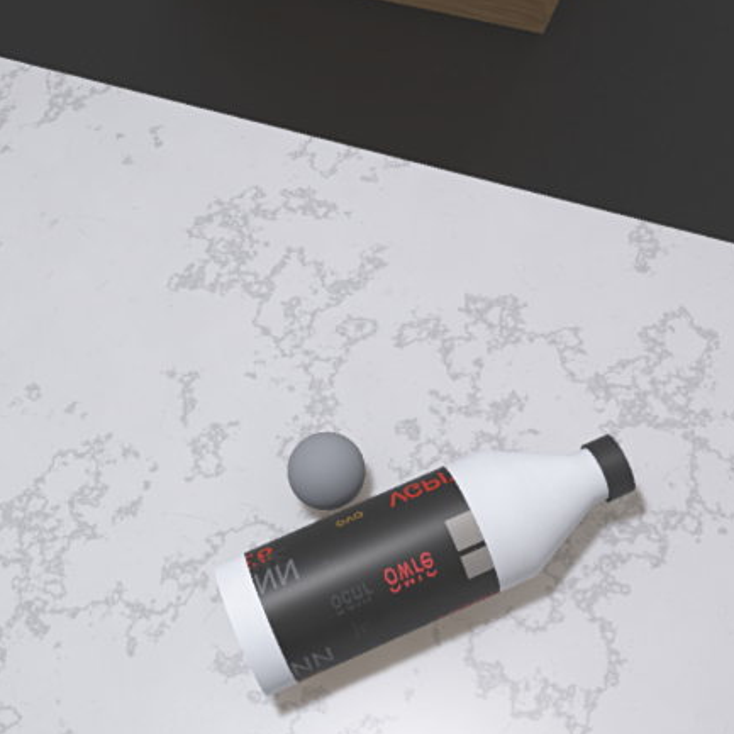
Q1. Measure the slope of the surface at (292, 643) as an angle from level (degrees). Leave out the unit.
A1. 48

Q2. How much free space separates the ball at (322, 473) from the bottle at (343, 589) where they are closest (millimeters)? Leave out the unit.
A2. 13

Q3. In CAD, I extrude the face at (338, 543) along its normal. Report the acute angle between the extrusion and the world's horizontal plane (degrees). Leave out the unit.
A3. 77

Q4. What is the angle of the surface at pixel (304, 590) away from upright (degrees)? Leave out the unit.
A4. 77

